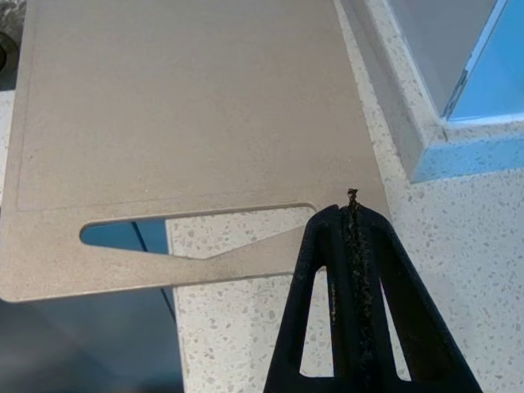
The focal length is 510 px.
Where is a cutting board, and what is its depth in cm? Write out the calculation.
Pixel: (188, 112)
Endpoints: (12, 127), (365, 127)
Size in the image = 365 - 12 = 353 px
Actual size ≈ 23.4 cm
Distance = focal length * actual size / size in the image = 510 * 23.4 / 353 = 33.8 cm
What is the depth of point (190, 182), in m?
0.320
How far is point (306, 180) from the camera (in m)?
0.326
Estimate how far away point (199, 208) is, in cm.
31.2
